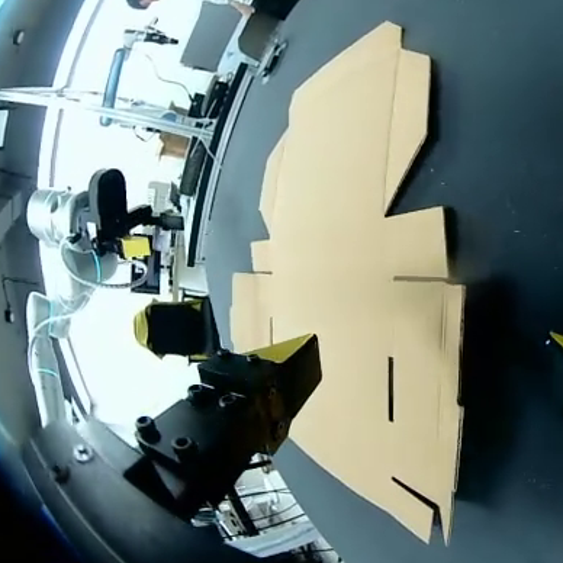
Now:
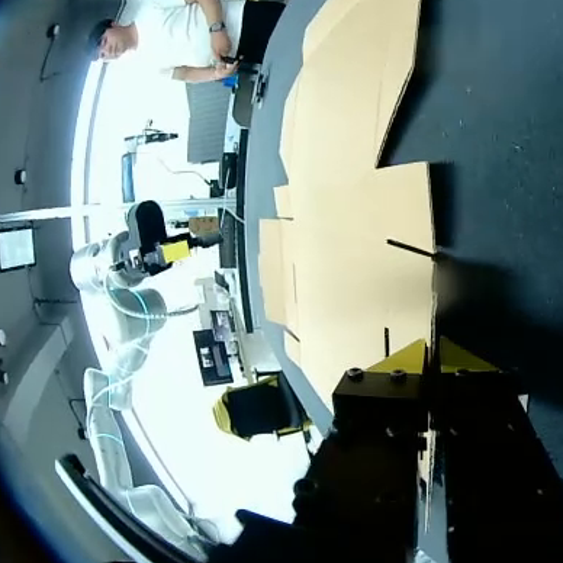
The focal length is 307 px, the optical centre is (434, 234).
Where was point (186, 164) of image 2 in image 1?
[177, 70]
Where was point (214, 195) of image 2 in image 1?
[193, 114]
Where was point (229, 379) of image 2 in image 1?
[156, 290]
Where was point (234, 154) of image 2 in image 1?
[225, 85]
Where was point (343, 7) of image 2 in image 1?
[389, 112]
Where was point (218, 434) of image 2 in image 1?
[134, 346]
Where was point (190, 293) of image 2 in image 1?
[142, 195]
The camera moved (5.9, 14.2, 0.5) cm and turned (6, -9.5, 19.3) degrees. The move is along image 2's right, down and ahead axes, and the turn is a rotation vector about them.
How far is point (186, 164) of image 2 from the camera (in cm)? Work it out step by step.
Match in image 1: (177, 70)
Lens distortion: too large to triangulate
Depth ~ 221.7 cm
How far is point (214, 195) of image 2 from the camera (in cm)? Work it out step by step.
Match in image 1: (193, 114)
Lens distortion: too large to triangulate
Depth ~ 147.3 cm
